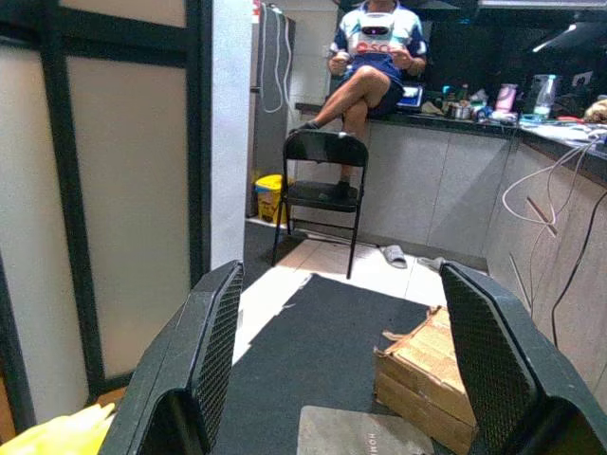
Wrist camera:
<question>So how far away from us is the spot at <66, 234> in this picture in cm? A rough figure will do. Tell me briefly.</question>
<answer>I'd say 84 centimeters.</answer>
<question>Does the photo show a person?</question>
<answer>yes</answer>
